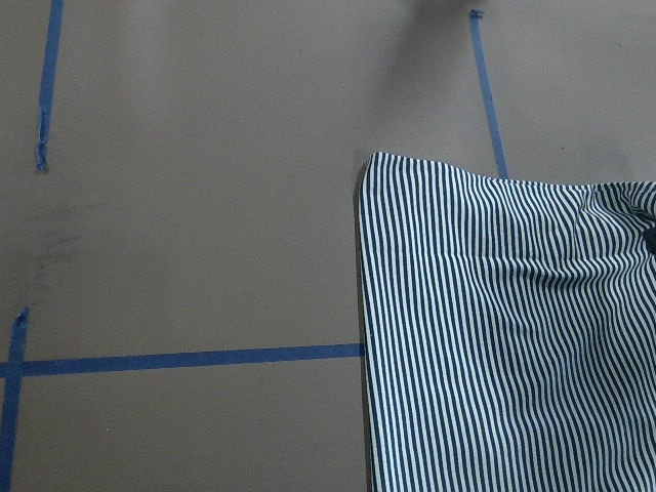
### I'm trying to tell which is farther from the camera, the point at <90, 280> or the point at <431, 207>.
My answer is the point at <431, 207>.

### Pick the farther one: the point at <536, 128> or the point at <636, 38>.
The point at <636, 38>, by depth.

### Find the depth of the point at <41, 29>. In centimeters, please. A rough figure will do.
Looks like 40 centimetres.

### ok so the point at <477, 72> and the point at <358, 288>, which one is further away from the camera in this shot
That would be the point at <477, 72>.

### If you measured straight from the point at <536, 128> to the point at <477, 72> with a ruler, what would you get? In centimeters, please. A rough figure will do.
roughly 8 centimetres

